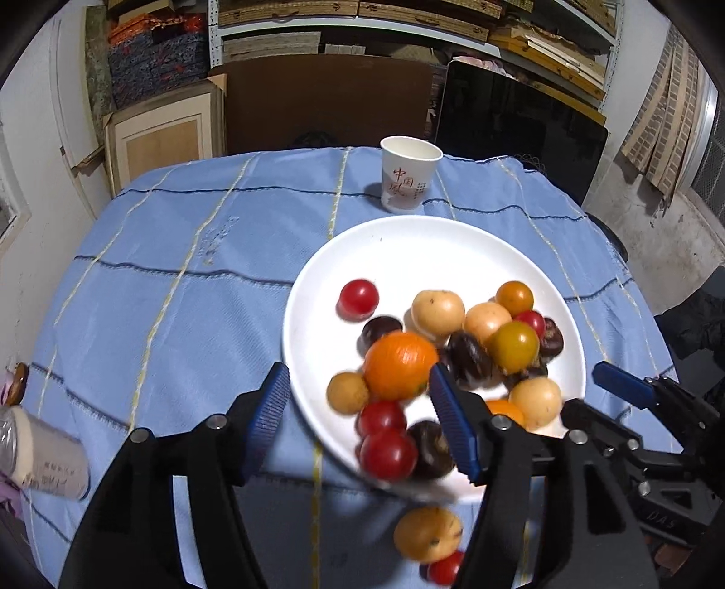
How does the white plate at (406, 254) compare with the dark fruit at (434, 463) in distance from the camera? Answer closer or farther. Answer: farther
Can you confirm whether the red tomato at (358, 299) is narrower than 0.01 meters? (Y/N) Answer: N
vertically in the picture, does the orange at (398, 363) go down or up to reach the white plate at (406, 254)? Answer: up
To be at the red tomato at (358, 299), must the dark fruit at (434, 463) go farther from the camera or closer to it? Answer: farther
